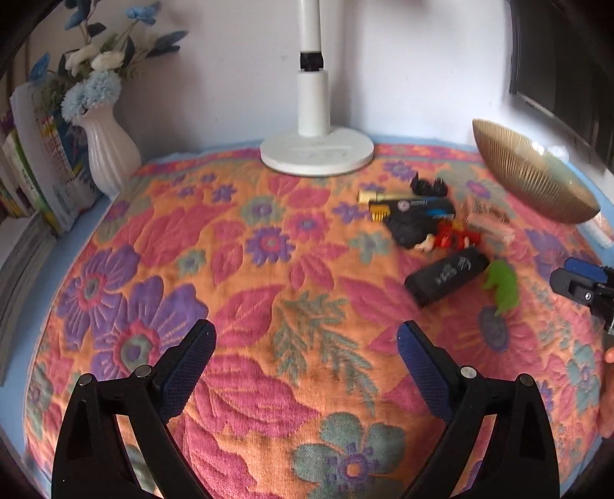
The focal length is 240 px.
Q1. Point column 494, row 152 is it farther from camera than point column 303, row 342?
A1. yep

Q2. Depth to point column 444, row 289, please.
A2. 14 centimeters

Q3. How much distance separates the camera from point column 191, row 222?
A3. 21 centimeters

